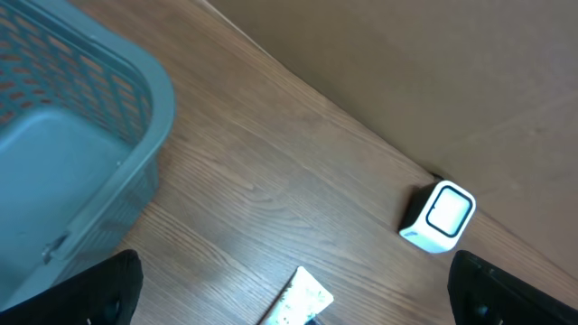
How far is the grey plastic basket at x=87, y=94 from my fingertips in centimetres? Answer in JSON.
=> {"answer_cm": 40.0}
